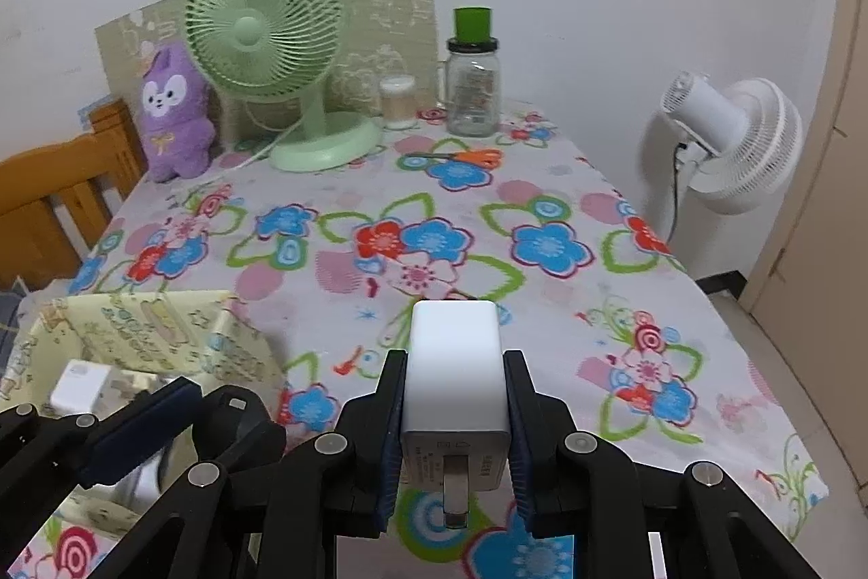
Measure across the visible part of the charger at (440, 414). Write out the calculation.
Real size ≈ 2.5 cm
Opposite edges: (402, 414), (508, 414)
Size in the image = 508 − 402 = 106 px
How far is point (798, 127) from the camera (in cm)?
51.7
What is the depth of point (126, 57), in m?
0.488
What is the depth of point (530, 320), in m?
0.328
